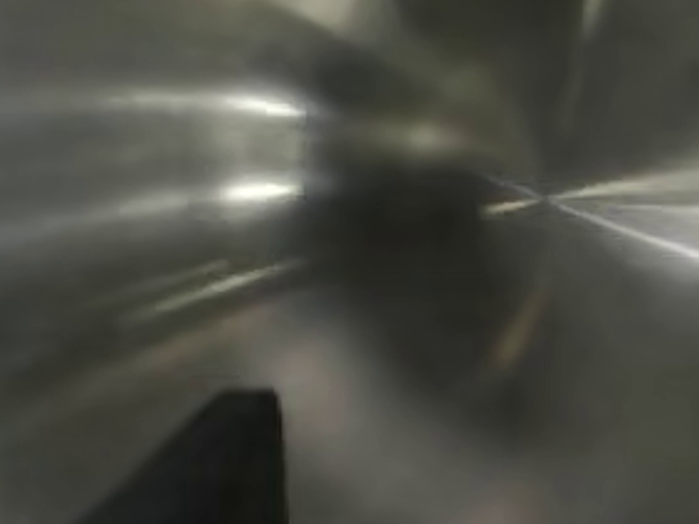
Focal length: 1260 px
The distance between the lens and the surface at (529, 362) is 10.7 inches.
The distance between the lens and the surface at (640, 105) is 10.1 inches.
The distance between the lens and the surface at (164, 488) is 4.0 inches.
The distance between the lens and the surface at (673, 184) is 10.1 inches.
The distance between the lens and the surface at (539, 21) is 10.3 inches.
